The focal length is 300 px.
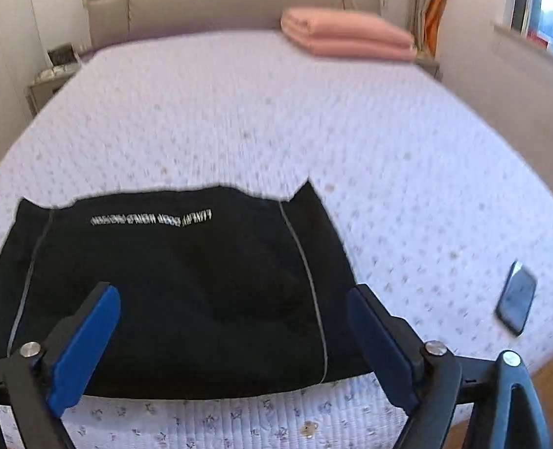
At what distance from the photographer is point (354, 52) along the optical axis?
122.1 cm

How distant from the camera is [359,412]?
32.5 cm

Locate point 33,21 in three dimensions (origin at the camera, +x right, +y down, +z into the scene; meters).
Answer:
(-1.623, -1.399, 1.171)

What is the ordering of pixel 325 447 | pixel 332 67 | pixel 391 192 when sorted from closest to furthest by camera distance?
pixel 325 447
pixel 391 192
pixel 332 67

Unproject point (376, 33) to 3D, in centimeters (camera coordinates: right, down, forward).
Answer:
(51.7, -89.3, 117.4)

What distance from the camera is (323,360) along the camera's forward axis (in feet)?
1.16

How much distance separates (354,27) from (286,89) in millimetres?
611

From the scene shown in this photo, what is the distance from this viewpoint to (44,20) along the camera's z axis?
4.044ft

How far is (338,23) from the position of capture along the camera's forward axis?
1.15m

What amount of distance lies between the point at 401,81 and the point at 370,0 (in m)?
0.88

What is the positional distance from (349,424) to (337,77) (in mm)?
1140

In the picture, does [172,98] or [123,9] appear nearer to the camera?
[172,98]

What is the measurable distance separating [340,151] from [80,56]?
6.040 ft

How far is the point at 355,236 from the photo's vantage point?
520 mm

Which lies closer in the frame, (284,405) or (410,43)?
(284,405)

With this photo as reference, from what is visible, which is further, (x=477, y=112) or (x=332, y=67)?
(x=477, y=112)

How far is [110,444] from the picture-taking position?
0.25m

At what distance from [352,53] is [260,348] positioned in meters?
1.36

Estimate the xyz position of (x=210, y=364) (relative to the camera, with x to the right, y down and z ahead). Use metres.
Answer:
(-0.076, 0.175, 0.336)

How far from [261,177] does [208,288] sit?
285 mm

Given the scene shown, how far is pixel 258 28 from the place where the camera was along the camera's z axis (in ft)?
4.96

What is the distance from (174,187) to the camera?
0.57 m

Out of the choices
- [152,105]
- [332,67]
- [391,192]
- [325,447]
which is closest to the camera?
[325,447]
